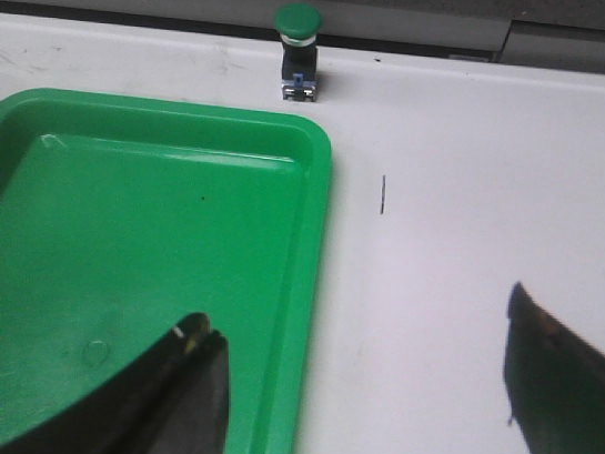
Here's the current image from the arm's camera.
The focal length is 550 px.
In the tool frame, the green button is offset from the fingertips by 4.9 cm left, 5.1 cm up and 35.8 cm forward.
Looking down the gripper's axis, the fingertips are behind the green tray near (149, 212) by 27.8 cm.
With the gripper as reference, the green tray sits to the left.
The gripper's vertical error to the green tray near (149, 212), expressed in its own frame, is 8.1 cm down.
